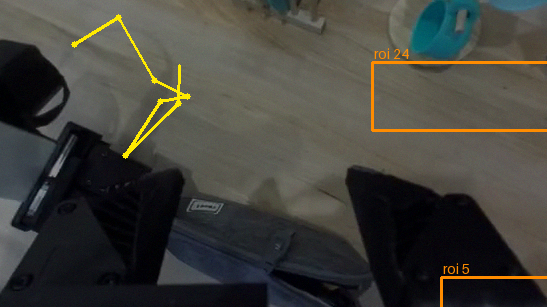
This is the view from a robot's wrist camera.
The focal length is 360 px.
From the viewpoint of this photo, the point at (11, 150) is 27.5 centimetres away.
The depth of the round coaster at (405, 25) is 42.8 centimetres.
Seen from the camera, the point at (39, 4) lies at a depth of 50.1 centimetres.
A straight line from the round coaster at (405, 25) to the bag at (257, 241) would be 29.9 centimetres long.
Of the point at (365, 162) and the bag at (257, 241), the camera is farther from the point at (365, 162).
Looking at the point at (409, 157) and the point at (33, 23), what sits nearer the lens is the point at (409, 157).
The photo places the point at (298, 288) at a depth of 33.6 centimetres.
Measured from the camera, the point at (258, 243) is 34.1 centimetres away.
